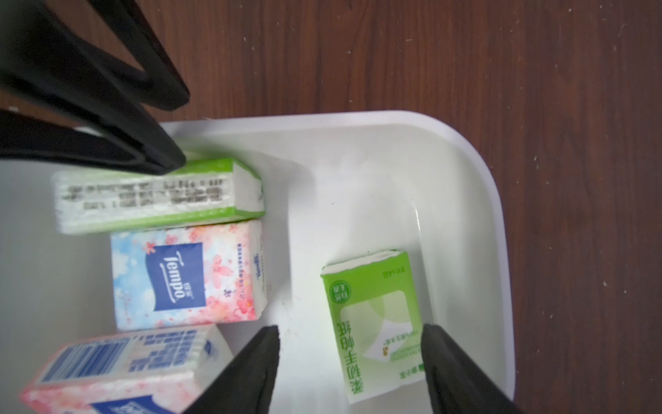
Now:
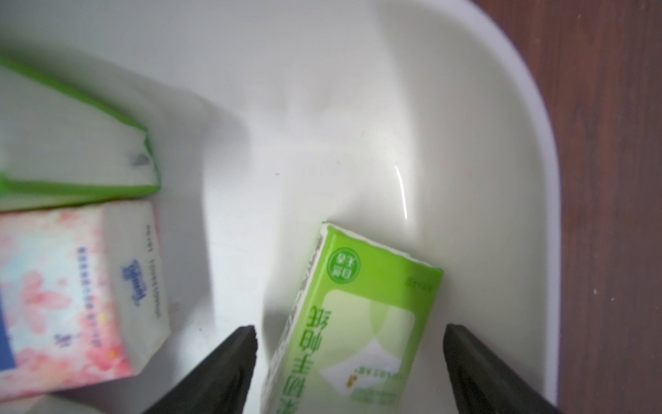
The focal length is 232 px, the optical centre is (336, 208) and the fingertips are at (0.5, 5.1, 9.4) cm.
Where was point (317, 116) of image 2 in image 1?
[357, 169]
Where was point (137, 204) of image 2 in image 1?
[258, 222]
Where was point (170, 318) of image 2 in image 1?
[267, 294]
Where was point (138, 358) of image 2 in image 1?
[257, 310]
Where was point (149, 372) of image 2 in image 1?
[259, 321]
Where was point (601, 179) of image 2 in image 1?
[596, 186]
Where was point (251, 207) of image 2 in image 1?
[316, 224]
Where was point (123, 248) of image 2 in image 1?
[253, 246]
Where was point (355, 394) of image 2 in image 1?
[392, 357]
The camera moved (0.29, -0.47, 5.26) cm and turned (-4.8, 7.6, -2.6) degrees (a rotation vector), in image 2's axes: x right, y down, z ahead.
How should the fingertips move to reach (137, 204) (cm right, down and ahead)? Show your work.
Same point in image 1: (258, 222)
Lens distortion: small
Without the rotation = (258, 222) rotated by (4.8, -7.6, 2.6) degrees = (222, 198)
Shift in x = 222 - 137 = 85 px
Pixels from centre = 222 - 336 = -114 px
Depth = (focal length * move right - pixels from centre * move ahead) / shift = (232 * 0.29 - (-114) * 5.26) / 85 = (67.28 - (-599.64)) / 85 = 666.92 / 85 = 7.8 cm
Right of the camera = (x - centre x) * depth / focal length = (137 - 336) * 7.8 / 232 = -6.7 cm
Down from the camera = (y - centre y) * depth / focal length = (204 - 208) * 7.8 / 232 = -0.1 cm
Offset = (right, down, depth) - fingertips = (-6.7, -0.1, 7.8) - (0.5, 5.1, 9.4) = (-7.2, -5.2, -1.6) cm
Would closing now pinch that exact spot? no
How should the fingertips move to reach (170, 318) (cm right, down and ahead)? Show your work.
Same point in image 1: (267, 294)
Lens distortion: small
Without the rotation = (267, 294) rotated by (4.8, -7.6, 2.6) degrees = (231, 272)
Shift in x = 231 - 170 = 61 px
Pixels from centre = 231 - 336 = -105 px
Depth = (focal length * move right - pixels from centre * move ahead) / shift = (232 * 0.29 - (-105) * 5.26) / 61 = (67.28 - (-552.3)) / 61 = 619.58 / 61 = 10.2 cm
Right of the camera ~ -7.4 cm
Down from the camera ~ 4.5 cm
Offset = (right, down, depth) - fingertips = (-7.4, 4.5, 10.2) - (0.5, 5.1, 9.4) = (-7.9, -0.6, 0.8) cm
Would closing now pinch that exact spot? no
